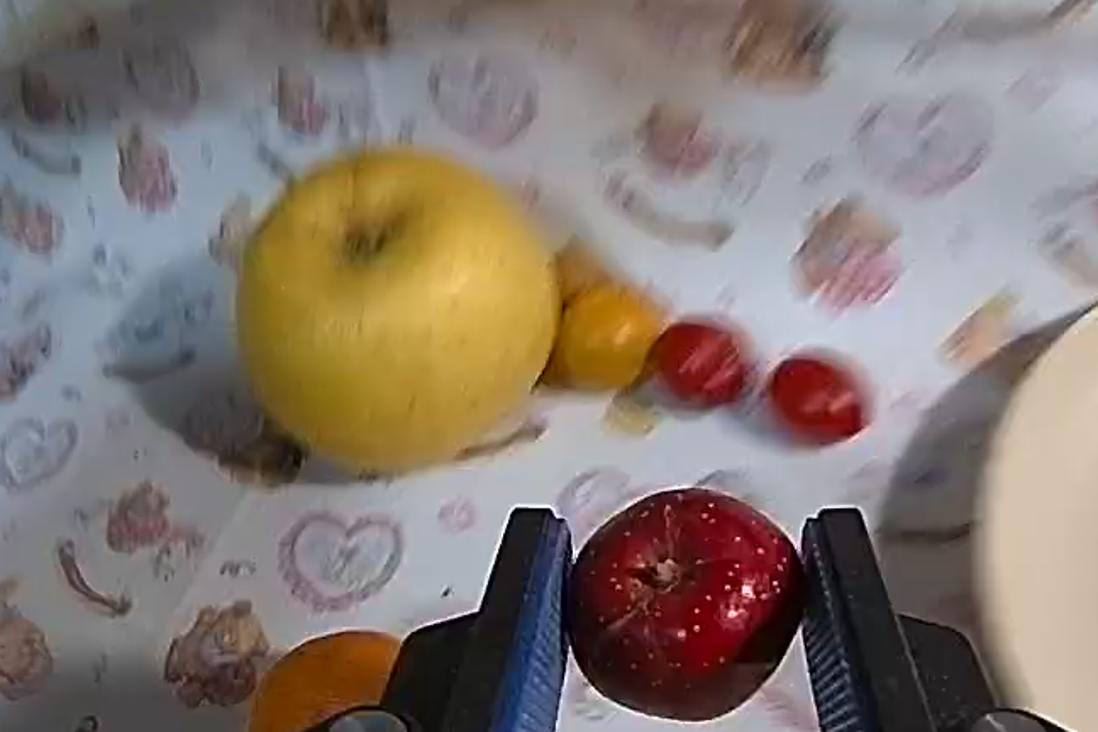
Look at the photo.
Q1. If the big yellow apple at <395, 307> is towed to the right on screen, is it being pulled toward the small red apple at <680, 600>? Format: JSON
A1. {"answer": "yes"}

Q2. To put the teddy-bear print cloth at <1025, 9> at the image centre by sliding the object itself, should it move right or left? Format: JSON
A2. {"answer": "left"}

Q3. Suppose a robot must pull the teddy-bear print cloth at <1025, 9>, not push it, so it ends up further off-centre in the image. Which side of the teddy-bear print cloth at <1025, 9> should the gripper hold, left or right? Format: JSON
A3. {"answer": "right"}

Q4. In a mirror-image copy of this photo, is the big yellow apple at <395, 307> to the right or left of the small red apple at <680, 600>? Format: JSON
A4. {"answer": "right"}

Q5. Which would take fewer copies to span the length of a table: the small red apple at <680, 600> or the big yellow apple at <395, 307>? Format: JSON
A5. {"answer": "the big yellow apple"}

Q6. With only the camera's flash lighting them and equally reflective surfaces, which should I tell someone will look brighter, the small red apple at <680, 600> or the big yellow apple at <395, 307>? Format: JSON
A6. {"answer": "the small red apple"}

